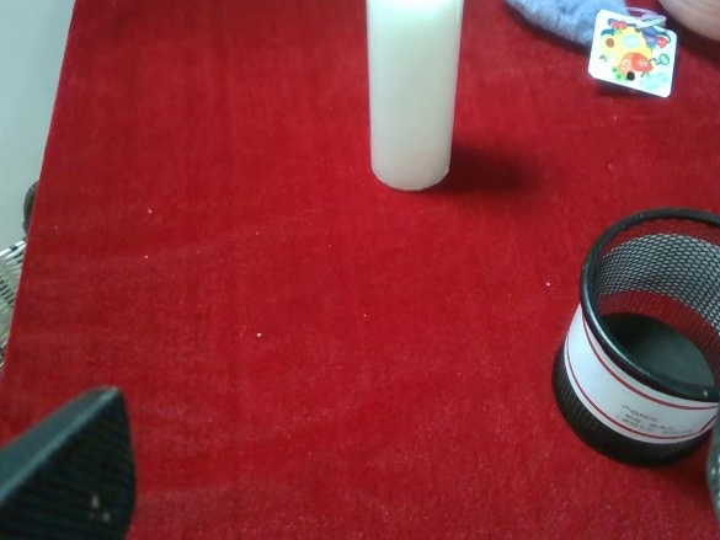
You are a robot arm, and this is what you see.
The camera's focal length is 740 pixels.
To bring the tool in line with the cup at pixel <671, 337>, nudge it right.
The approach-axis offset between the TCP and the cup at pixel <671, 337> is 23.9 cm.
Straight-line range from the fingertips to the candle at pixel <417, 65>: 27.6 cm.
